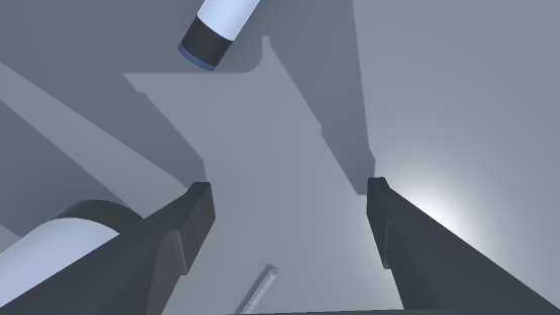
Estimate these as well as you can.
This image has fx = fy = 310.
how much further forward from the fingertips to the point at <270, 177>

The point at <270, 177> is 0.8 centimetres ahead.

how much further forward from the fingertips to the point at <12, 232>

The point at <12, 232> is 1.1 centimetres ahead.

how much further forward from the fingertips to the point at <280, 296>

The point at <280, 296> is 0.9 centimetres ahead.

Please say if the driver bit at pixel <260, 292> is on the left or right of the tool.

Looks like left.

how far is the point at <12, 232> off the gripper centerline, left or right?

13.6 centimetres left or so.

